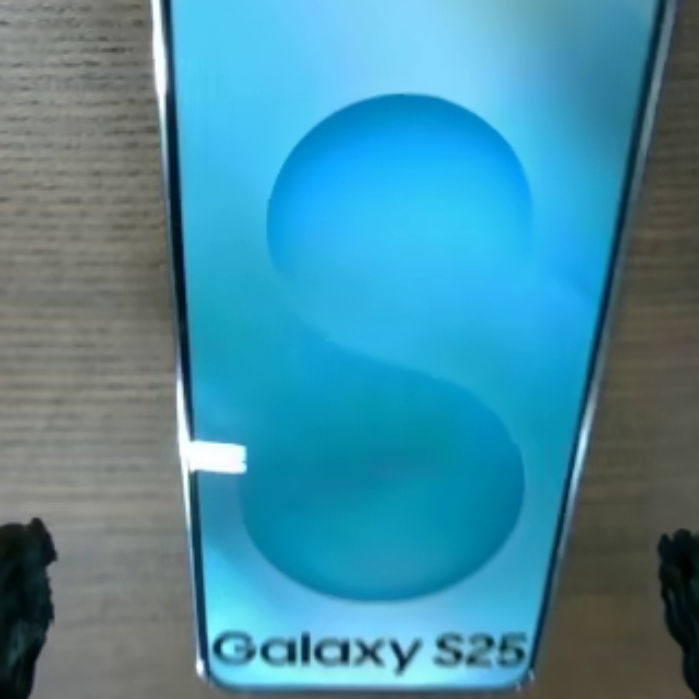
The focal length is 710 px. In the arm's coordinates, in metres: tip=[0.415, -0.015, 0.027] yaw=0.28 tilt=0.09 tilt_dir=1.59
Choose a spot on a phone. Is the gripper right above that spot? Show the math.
Phone: at (352, 562)
Where the gripper would land: (361, 449)
Gap right in the image: about -0.001 m
Gap up in the image: about -0.026 m
Image right, in the arm's axes = (cos(yaw), sin(yaw)) = (cos(0.28), sin(0.28)) = (0.961, 0.276)
Image up, in the arm's axes = (-sin(yaw), cos(yaw)) = (-0.276, 0.961)
Move = gap right * image right + gap up * image up = -0.001 * (0.961, 0.276) + (-0.026) * (-0.276, 0.961) = (0.006, -0.025) m
Goal = tip + move = (0.415, -0.015) + (0.006, -0.025) = (0.421, -0.040) m
Length of the move = sqrt(0.006^2 + (-0.025)^2) = 0.026 m
Lined up (within 0.02 m)? 0.026 >= 0.02, so no
